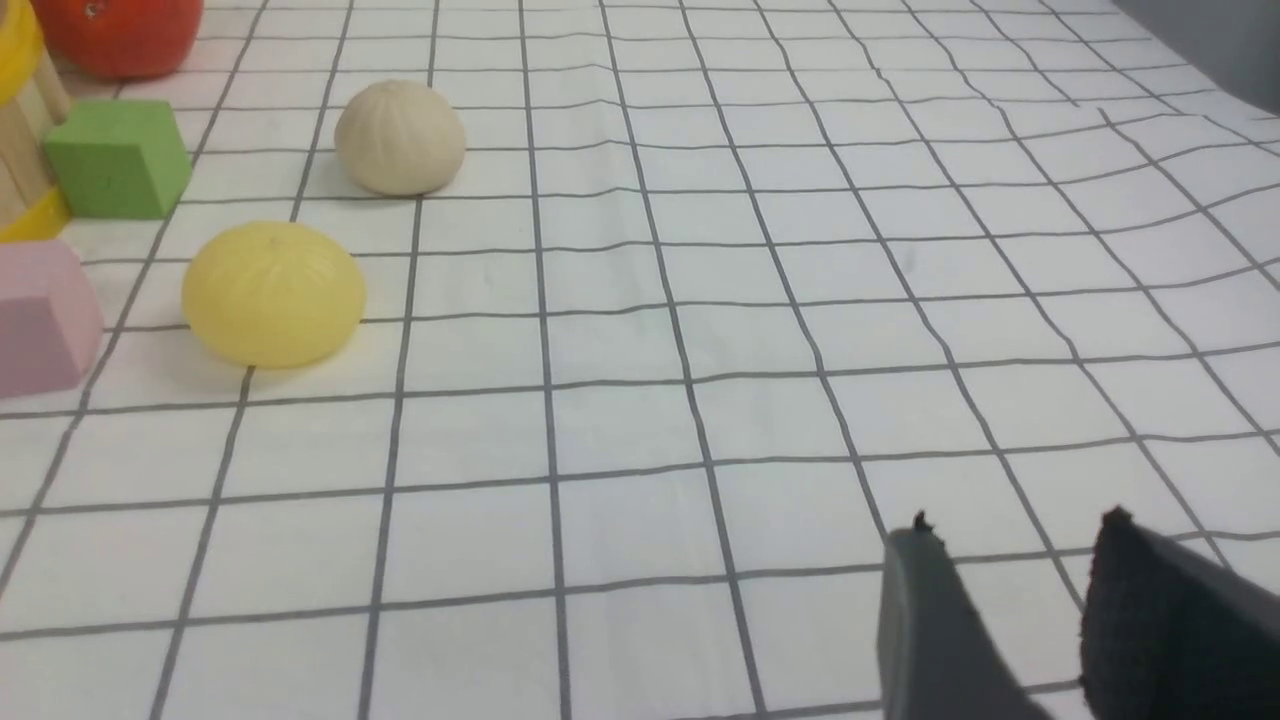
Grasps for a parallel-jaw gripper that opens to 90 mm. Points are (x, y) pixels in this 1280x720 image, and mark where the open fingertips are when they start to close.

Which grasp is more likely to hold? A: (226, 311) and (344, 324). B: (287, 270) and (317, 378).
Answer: B

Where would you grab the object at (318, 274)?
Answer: [[155, 304], [416, 330]]

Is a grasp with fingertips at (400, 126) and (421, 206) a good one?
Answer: Yes

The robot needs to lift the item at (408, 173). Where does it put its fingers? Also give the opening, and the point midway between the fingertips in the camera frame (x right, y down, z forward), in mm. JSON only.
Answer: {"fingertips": [[318, 182], [482, 139]], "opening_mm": 72, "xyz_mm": [-107, -91, 383]}

